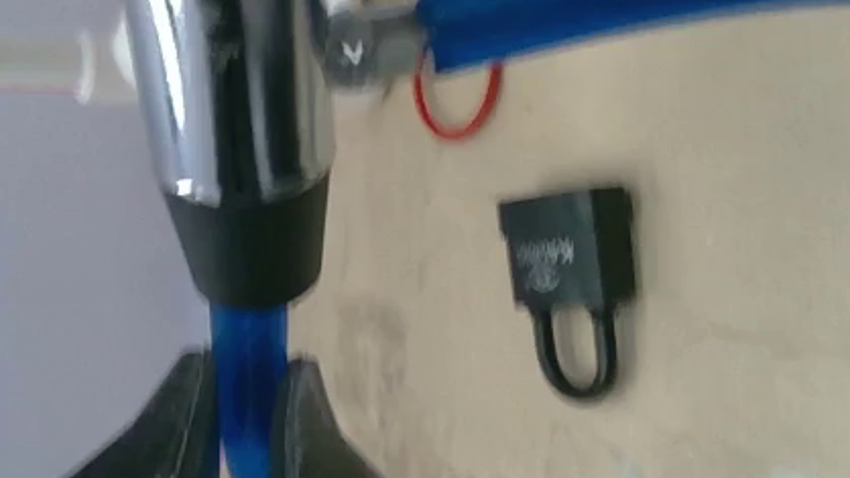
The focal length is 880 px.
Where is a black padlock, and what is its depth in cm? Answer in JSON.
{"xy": [568, 228], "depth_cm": 34.5}
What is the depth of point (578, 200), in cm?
34.1
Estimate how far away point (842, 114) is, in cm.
27.3
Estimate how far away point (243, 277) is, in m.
0.116
